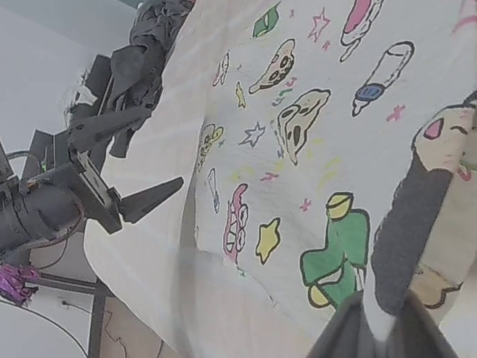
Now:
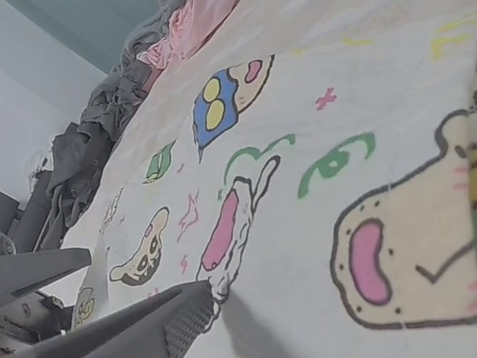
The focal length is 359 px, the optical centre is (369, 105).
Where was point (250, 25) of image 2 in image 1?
out of view
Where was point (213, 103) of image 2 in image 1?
out of view
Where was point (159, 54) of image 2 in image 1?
out of view
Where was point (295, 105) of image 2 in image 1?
out of view
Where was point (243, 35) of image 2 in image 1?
out of view
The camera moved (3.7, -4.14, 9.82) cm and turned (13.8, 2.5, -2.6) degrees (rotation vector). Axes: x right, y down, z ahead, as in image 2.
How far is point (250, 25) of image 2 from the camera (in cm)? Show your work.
Match in image 1: out of view, so can't triangulate
Estimated depth: about 38.1 cm
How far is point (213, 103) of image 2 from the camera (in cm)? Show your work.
Match in image 1: out of view, so can't triangulate
Estimated depth: about 13.6 cm
